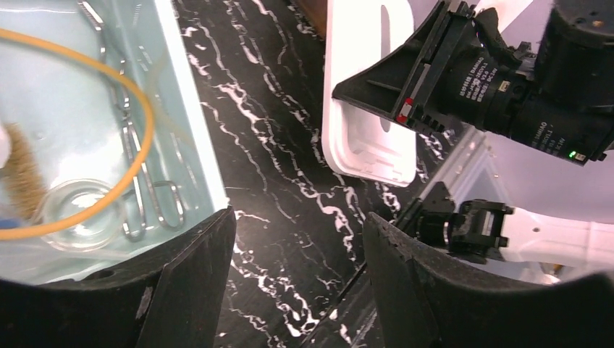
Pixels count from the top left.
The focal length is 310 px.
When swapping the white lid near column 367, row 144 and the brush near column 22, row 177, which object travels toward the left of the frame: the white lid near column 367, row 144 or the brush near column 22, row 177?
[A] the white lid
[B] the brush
A
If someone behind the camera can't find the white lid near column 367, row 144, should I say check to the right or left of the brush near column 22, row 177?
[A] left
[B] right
B
